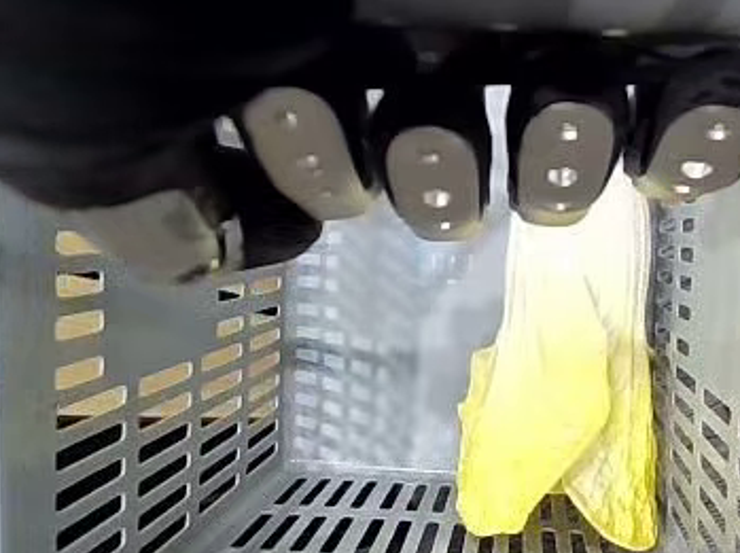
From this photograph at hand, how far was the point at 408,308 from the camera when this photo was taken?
382 mm

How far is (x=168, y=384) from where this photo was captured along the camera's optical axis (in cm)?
29.4

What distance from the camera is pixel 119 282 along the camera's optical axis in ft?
0.853

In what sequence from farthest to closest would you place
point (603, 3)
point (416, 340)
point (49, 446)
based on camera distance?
point (416, 340)
point (49, 446)
point (603, 3)

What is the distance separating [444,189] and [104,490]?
8.98 inches

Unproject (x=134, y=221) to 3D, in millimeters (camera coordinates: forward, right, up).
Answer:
(87, -30, 7)

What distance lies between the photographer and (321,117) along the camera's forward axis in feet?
0.251

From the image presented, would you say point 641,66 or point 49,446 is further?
point 49,446

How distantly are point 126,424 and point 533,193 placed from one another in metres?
0.231

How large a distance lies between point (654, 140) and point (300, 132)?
0.147ft

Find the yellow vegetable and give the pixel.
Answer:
(560, 388)

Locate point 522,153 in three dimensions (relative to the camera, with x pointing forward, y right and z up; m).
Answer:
(0.079, 0.019, 0.016)

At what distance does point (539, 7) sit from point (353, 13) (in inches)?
0.83

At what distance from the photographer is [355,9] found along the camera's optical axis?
0.069 metres

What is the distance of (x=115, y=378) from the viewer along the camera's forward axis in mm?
266

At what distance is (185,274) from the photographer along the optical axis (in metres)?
0.102

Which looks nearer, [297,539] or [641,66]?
[641,66]

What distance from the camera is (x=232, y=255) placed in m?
0.101
